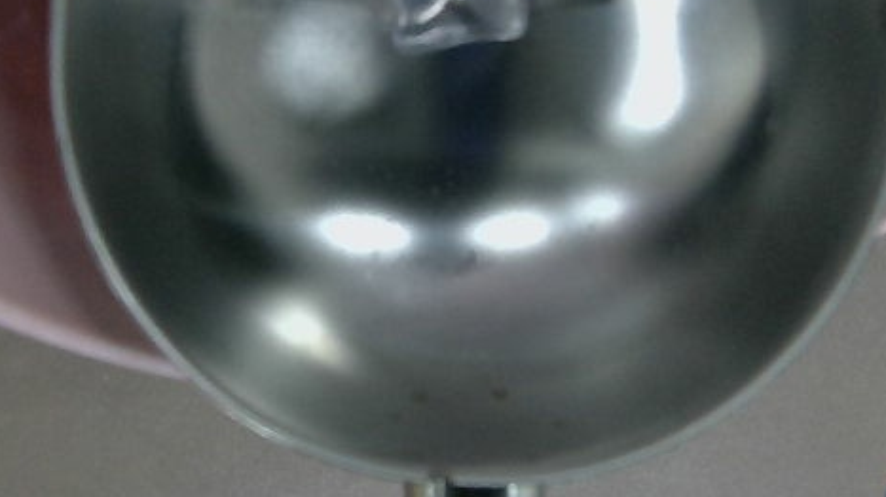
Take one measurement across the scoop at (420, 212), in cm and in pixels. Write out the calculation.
True size ~ 9.5 cm
Edges: (84, 212), (877, 212)
Size in the image = 877 - 84 = 793 px
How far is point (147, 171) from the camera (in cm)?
11.0
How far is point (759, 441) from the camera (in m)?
0.253
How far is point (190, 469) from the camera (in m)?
0.228
